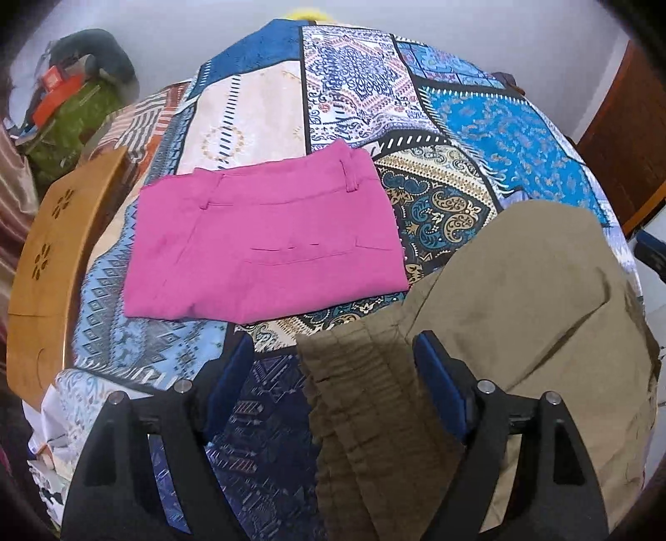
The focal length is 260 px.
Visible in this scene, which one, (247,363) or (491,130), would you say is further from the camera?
(491,130)

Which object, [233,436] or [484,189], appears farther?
[484,189]

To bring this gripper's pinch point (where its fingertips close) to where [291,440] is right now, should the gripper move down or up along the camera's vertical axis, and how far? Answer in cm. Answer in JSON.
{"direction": "down", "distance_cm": 5.9}

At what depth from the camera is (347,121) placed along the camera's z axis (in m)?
0.277

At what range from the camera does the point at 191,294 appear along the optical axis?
7.50 inches

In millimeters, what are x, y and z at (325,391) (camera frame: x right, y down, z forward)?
(-4, 56, 107)

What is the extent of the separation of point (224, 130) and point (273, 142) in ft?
0.235

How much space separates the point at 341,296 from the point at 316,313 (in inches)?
0.92

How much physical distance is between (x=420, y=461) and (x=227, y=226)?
230 mm

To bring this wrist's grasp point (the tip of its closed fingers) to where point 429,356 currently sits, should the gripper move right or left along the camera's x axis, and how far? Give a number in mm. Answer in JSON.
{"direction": "right", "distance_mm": 36}

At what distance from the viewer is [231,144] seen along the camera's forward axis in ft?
0.882

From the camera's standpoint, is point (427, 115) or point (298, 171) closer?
point (298, 171)

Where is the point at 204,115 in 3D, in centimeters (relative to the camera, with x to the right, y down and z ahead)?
(-18.4, -21.7, 27.9)

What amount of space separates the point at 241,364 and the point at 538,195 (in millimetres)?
292

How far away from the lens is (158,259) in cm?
20.9

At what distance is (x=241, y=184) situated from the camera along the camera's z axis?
0.806 feet

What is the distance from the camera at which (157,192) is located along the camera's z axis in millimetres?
241

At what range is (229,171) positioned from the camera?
0.843ft

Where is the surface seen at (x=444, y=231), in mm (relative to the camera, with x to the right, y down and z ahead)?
(81, -27, 174)

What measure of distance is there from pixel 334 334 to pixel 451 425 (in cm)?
7.6

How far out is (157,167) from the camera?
268 mm

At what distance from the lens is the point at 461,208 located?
0.580 ft

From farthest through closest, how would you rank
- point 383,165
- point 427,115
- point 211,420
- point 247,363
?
point 427,115, point 383,165, point 247,363, point 211,420

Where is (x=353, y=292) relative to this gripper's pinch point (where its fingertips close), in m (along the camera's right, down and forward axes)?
(0.013, -0.019, 0.040)

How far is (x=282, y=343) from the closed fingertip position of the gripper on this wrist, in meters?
0.063

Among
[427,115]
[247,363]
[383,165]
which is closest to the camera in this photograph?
[247,363]

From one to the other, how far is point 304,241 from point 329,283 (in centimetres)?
4.3
